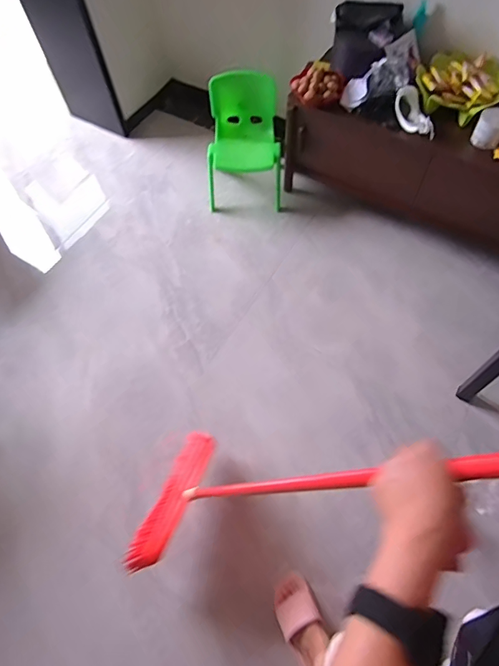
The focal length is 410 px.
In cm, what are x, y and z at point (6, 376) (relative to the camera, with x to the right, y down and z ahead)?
(-90.9, 16.3, 159.3)

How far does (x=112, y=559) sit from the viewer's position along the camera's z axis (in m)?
1.25

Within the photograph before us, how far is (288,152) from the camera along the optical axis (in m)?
1.59

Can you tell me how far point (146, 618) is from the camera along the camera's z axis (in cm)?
119.0

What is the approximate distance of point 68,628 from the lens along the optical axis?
1.24 metres

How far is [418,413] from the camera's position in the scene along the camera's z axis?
129.8 centimetres

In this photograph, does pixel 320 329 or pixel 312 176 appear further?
pixel 312 176

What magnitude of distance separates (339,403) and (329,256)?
56.5 centimetres

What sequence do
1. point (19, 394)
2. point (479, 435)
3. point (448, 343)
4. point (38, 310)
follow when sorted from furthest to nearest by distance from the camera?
1. point (38, 310)
2. point (19, 394)
3. point (448, 343)
4. point (479, 435)

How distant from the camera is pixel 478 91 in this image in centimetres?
118.0

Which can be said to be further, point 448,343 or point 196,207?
point 196,207

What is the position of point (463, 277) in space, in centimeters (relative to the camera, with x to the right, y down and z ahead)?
(77.2, -19.9, 147.0)

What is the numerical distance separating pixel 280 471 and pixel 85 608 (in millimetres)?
697

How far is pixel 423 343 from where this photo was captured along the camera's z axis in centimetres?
138.6

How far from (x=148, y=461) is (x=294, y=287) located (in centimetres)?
78.4

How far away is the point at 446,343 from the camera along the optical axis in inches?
54.61

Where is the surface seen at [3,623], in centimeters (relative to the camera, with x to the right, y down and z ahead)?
(-74.6, 88.2, 128.4)

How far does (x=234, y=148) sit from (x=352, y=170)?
43.5 centimetres

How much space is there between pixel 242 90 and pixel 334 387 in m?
1.12

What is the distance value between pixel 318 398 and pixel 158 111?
158.7 cm

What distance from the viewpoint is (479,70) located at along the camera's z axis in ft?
3.88

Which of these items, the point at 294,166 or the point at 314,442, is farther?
the point at 294,166

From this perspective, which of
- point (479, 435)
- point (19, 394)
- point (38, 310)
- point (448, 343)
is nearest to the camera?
point (479, 435)
